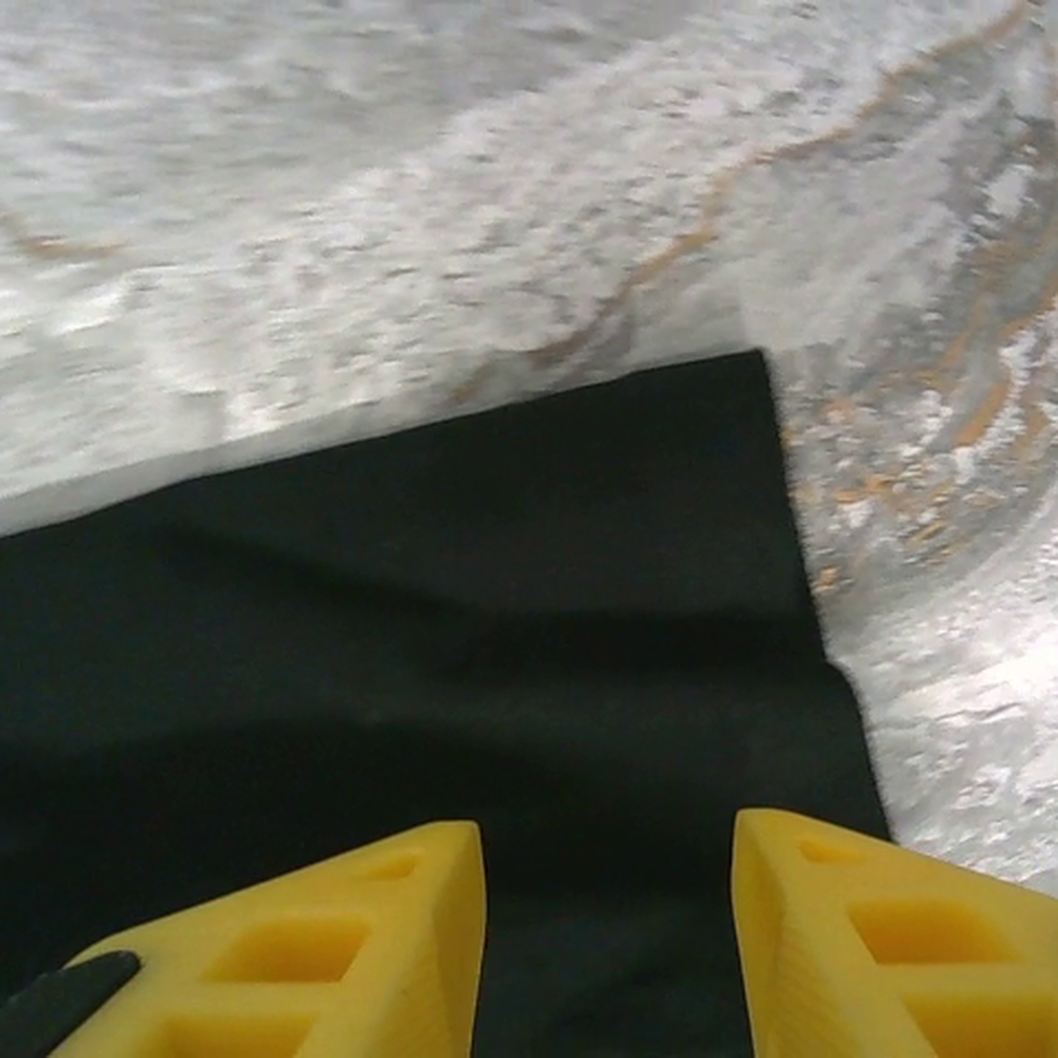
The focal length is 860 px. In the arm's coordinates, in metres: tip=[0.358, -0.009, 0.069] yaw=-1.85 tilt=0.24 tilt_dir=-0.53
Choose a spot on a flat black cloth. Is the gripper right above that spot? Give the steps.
Flat black cloth: pixel (441, 596)
Spot straight below the gripper: (589, 701)
Error right in the image ≈ -0.021 m
Error up in the image ≈ 0.017 m
Image right, in the arm's axes = (cos(yaw), sin(yaw)) = (cos(-1.85), sin(-1.85)) = (-0.276, -0.961)
Image up, in the arm's axes = (-sin(yaw), cos(yaw)) = (0.961, -0.276)
Move = error right × image right + error up × image up = -0.021 × (-0.276, -0.961) + 0.017 × (0.961, -0.276) = (0.022, 0.015) m
Target = tip + move = (0.358, -0.009) + (0.022, 0.015) = (0.380, 0.006) m
Distance to move = √(0.022² + 0.015²) = 0.027 m
Lined up (within 0.02 m)? 0.027 ≥ 0.02, so no
